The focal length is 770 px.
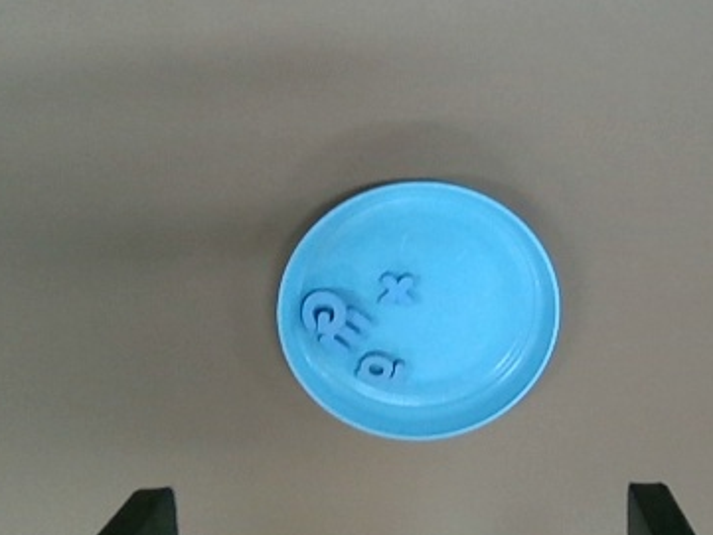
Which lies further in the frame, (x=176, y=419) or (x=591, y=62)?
(x=176, y=419)

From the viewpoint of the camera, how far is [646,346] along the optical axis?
0.555 m

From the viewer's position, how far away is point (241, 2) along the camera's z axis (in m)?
0.487

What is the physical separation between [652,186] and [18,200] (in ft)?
1.425

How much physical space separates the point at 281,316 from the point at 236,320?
4.6 centimetres

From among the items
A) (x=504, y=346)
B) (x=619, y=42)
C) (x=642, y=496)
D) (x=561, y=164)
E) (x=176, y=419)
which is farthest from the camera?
(x=176, y=419)

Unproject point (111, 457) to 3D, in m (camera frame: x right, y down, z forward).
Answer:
(-0.184, 0.143, 0.616)

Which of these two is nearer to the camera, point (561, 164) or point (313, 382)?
point (561, 164)

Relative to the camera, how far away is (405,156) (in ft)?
1.692

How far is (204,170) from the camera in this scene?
0.529 m

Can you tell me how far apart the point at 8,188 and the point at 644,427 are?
492mm

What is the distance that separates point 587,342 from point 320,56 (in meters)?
0.281

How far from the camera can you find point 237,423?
599 millimetres

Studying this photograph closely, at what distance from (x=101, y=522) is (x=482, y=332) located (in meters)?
0.338

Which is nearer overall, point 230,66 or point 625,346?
point 230,66

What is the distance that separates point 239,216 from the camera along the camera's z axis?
539 millimetres

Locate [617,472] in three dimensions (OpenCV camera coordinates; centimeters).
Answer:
(20.7, 16.4, 59.7)

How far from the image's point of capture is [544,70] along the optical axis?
0.488 m

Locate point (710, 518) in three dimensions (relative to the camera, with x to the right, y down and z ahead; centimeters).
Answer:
(29.0, 20.7, 60.7)

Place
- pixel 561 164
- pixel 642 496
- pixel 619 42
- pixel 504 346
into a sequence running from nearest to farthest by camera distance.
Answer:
pixel 642 496, pixel 619 42, pixel 561 164, pixel 504 346

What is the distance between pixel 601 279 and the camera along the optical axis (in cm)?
53.8

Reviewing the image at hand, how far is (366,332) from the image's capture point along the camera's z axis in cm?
55.9

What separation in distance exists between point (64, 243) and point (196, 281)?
9.3cm
